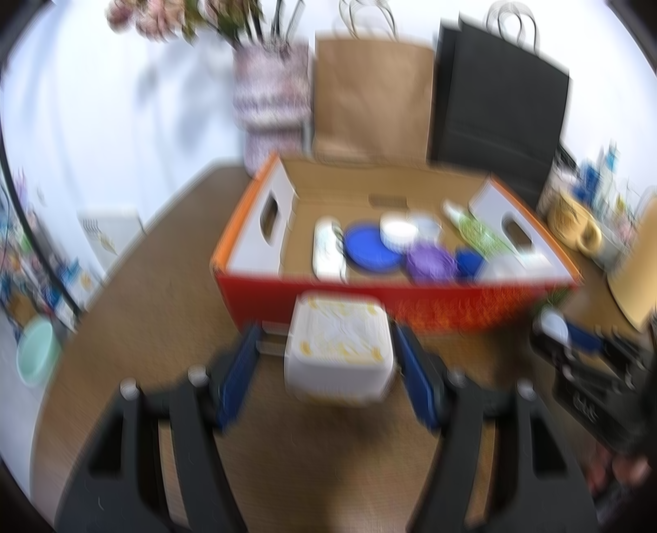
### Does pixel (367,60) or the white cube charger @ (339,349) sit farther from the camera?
Pixel (367,60)

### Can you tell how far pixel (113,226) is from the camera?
About 63.6 cm

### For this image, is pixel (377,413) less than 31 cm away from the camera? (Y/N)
Y

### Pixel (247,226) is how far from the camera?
About 19.2 cm

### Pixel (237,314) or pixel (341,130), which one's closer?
Pixel (237,314)

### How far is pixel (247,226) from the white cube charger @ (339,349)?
About 13.4 cm

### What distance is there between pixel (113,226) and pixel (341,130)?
About 80.5 cm

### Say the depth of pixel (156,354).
About 16.3 cm

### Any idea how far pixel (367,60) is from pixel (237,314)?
About 40.7 cm

